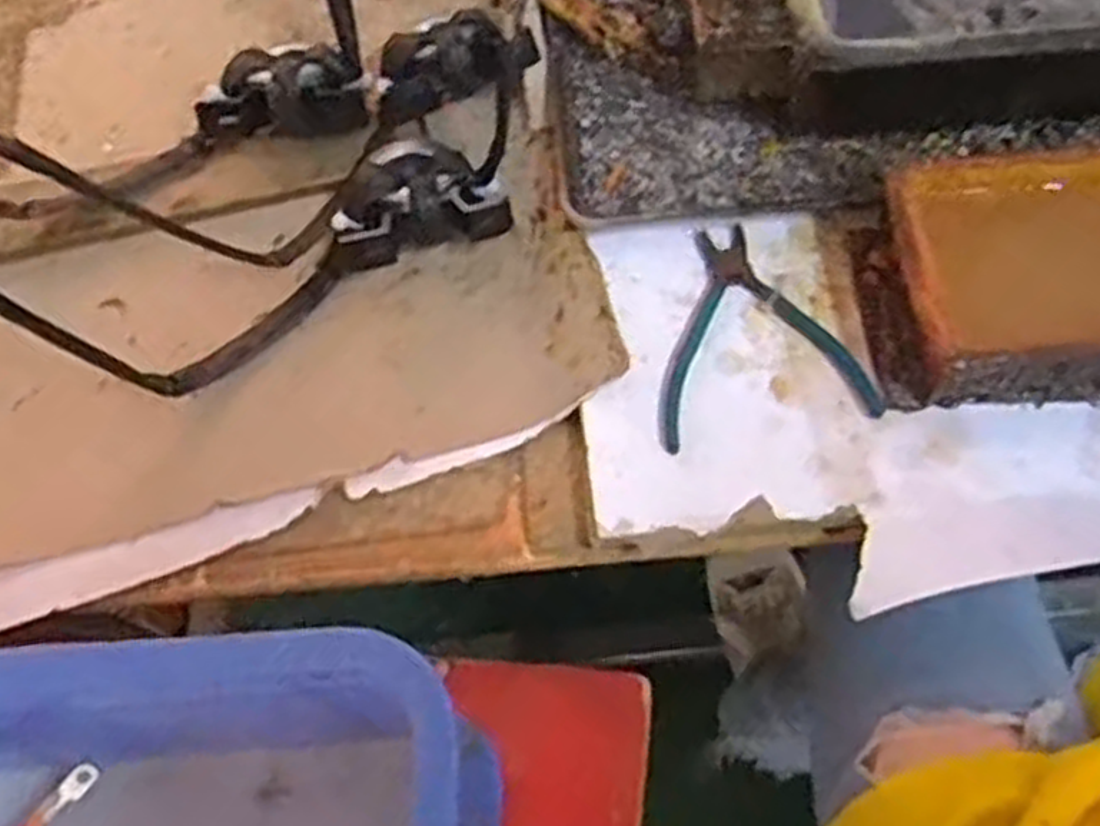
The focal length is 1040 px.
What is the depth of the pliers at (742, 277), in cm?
61.5
